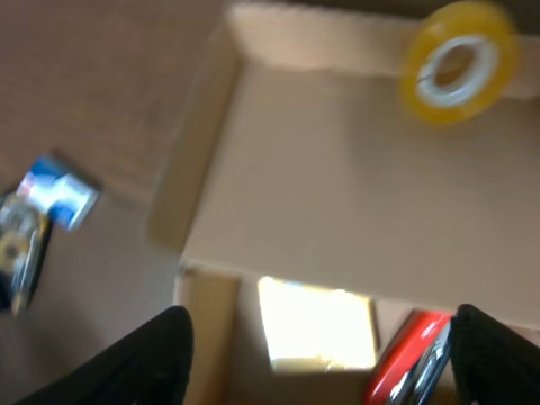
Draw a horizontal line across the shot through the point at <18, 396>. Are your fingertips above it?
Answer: Yes.
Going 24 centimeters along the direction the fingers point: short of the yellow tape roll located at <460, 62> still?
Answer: No.
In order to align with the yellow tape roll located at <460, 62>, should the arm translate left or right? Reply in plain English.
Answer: Aligning the TCP with the yellow tape roll located at <460, 62> requires a shift to the right.
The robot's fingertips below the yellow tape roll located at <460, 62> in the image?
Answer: Yes.
